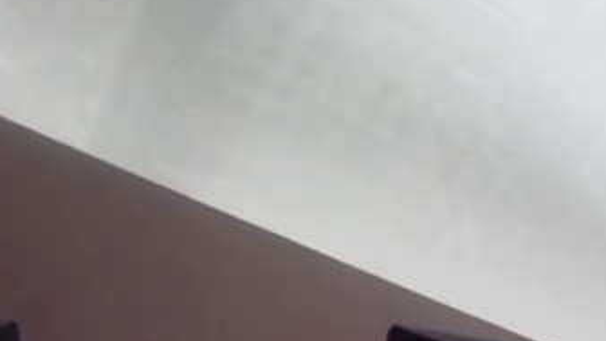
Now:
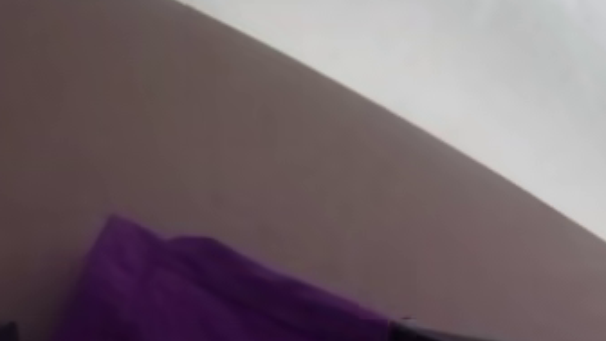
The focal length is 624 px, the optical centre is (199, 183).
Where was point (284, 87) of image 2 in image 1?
[282, 272]
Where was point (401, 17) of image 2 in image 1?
[389, 193]
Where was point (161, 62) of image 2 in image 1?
[173, 258]
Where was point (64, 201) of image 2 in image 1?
out of view
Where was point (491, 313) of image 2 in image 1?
out of view
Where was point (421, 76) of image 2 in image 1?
[412, 244]
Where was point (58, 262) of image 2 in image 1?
out of view
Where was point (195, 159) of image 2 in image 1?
out of view
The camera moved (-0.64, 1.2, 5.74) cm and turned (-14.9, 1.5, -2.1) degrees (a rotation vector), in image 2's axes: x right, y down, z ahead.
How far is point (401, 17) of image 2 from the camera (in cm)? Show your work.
Same point in image 1: (389, 193)
Lens distortion: too large to triangulate
Depth by eye ~ 51.4 cm
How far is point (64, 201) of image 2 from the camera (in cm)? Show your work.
Same point in image 1: out of view, so can't triangulate
Depth by eye ~ 29.3 cm
